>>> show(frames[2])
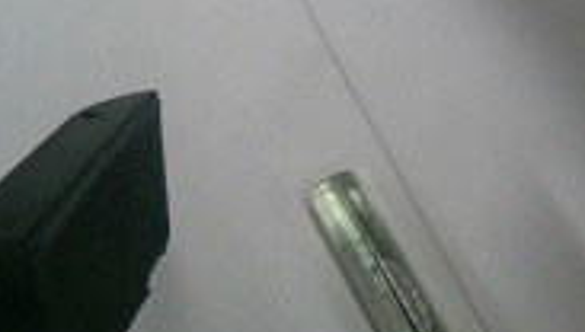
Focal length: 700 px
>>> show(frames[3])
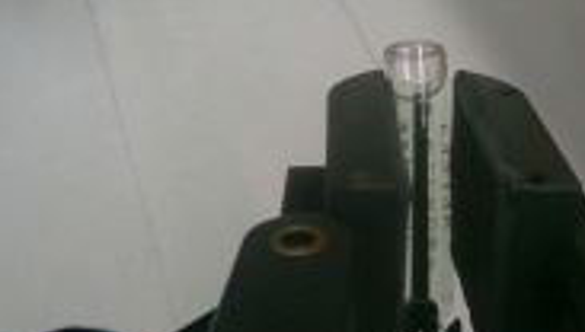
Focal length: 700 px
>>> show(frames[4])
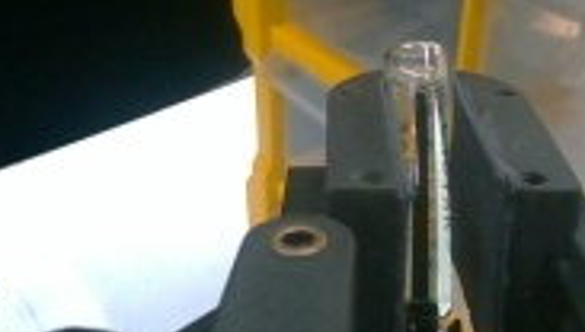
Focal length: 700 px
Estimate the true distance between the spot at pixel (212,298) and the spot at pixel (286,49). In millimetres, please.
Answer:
217 mm
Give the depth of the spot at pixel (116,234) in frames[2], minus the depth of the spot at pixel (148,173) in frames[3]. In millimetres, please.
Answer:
-155 mm
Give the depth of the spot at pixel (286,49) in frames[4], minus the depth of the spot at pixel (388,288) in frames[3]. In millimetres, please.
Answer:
248 mm
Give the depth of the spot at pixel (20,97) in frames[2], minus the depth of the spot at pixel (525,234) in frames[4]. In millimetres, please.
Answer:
86 mm
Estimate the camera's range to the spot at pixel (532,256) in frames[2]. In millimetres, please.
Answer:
134 mm
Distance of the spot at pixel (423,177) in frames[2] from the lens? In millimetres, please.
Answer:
142 mm
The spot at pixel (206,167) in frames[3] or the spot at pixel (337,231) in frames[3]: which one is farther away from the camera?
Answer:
The spot at pixel (206,167) in frames[3]
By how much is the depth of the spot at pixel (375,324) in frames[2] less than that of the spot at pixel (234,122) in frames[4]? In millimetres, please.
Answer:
515 mm
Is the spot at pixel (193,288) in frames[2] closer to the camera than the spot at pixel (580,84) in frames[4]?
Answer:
Yes
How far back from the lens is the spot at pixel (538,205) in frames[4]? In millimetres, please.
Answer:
73 mm
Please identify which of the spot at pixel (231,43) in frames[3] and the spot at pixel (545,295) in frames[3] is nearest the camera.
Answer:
The spot at pixel (545,295) in frames[3]
